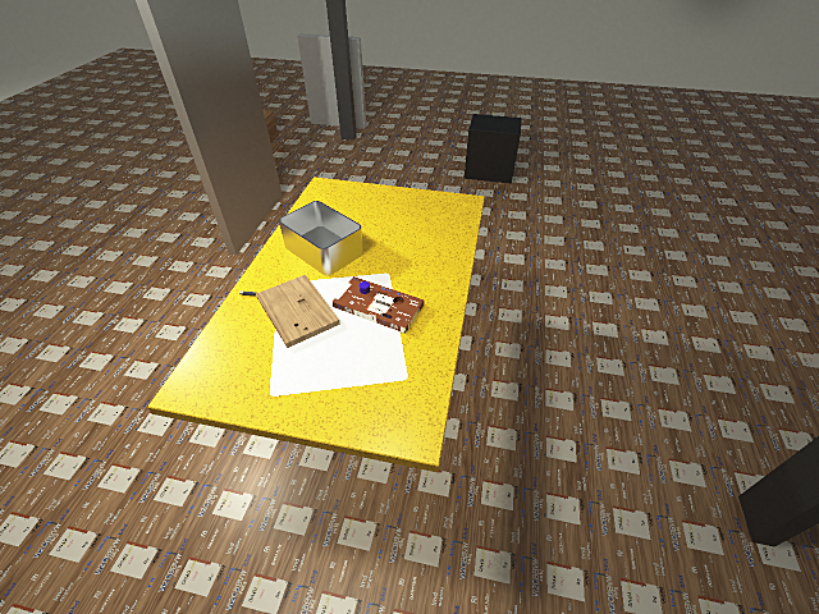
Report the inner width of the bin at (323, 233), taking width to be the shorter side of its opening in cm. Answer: 13.3
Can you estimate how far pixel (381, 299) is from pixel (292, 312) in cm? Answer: 21.4
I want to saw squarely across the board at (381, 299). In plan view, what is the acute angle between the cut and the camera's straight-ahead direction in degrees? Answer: 26
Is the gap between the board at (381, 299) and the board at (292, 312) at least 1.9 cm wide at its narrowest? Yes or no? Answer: no
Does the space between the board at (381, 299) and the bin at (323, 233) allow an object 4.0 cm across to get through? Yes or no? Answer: yes
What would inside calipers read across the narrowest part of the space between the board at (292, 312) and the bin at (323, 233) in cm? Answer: 4.1
